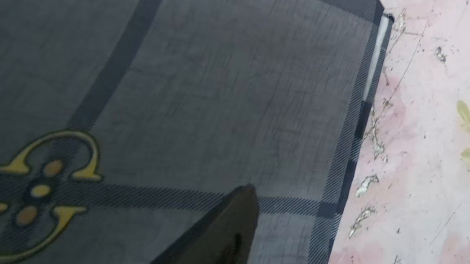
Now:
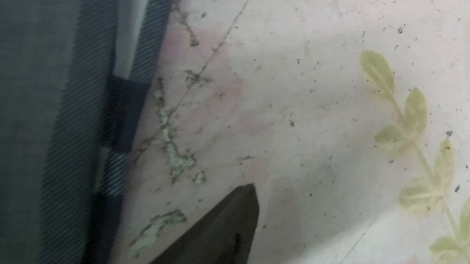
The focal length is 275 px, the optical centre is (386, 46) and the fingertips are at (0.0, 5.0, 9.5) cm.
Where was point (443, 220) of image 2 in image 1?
out of view
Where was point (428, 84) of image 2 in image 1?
out of view
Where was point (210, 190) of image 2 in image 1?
[389, 167]
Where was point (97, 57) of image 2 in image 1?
[361, 88]
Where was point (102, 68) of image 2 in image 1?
[361, 94]
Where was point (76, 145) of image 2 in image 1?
[349, 132]
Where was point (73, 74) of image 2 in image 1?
[352, 96]
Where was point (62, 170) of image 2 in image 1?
[343, 144]
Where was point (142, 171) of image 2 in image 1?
[363, 150]
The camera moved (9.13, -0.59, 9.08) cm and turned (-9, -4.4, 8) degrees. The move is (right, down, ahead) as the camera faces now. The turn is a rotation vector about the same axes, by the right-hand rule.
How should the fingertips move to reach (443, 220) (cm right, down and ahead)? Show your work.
Match in image 1: out of view, so can't triangulate
Estimated depth ~ 14.5 cm
Right of the camera ~ 3.0 cm
Down from the camera ~ 8.6 cm
From the fingertips = (right, down, depth) - fingertips = (3.0, 8.6, 14.5) - (0.0, 5.0, 9.5) = (3.0, 3.6, 5.0) cm
If I closed now, would that point be between the fingertips? no
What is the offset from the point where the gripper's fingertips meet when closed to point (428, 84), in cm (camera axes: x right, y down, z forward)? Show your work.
Match in image 1: out of view, so can't triangulate
Estimated depth ~ 15.0 cm
Right of the camera ~ 2.3 cm
Down from the camera ~ 1.9 cm
From the fingertips = (right, down, depth) - fingertips = (2.3, 1.9, 15.0) - (0.0, 5.0, 9.5) = (2.3, -3.1, 5.5) cm
If I closed now, would that point be between the fingertips? no
